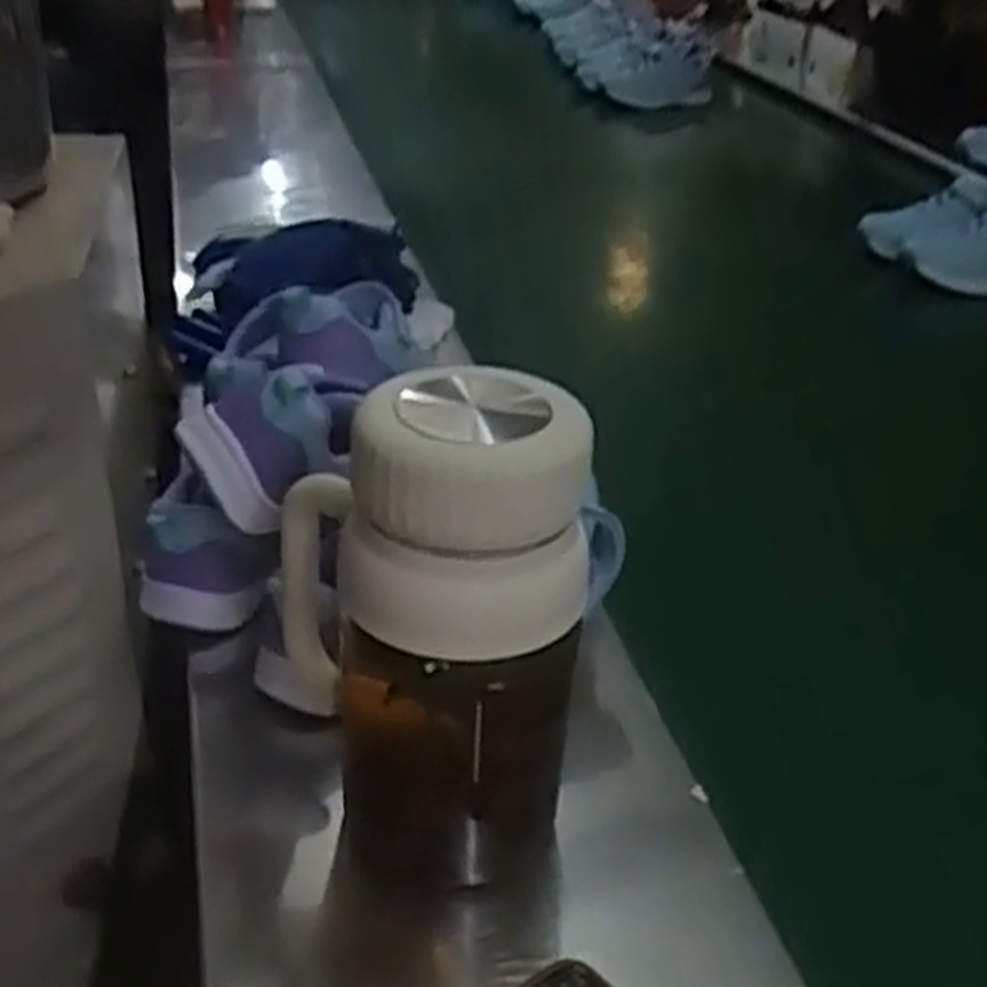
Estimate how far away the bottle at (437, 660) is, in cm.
50.1
